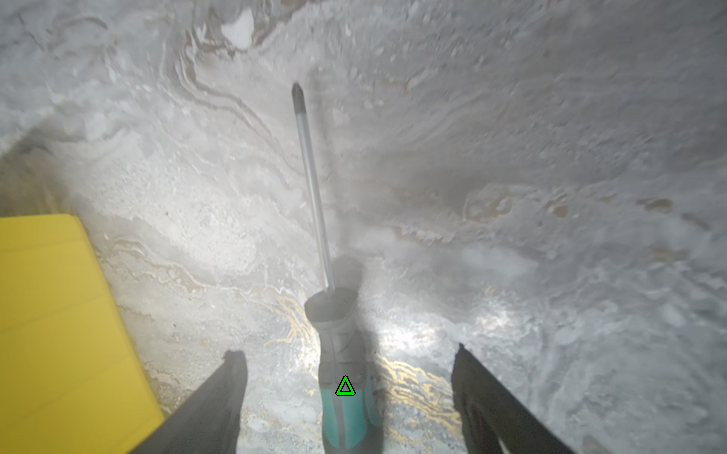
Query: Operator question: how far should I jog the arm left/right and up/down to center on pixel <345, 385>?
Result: left by 0.2 centimetres, down by 3.3 centimetres
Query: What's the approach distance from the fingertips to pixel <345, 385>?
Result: 1.4 centimetres
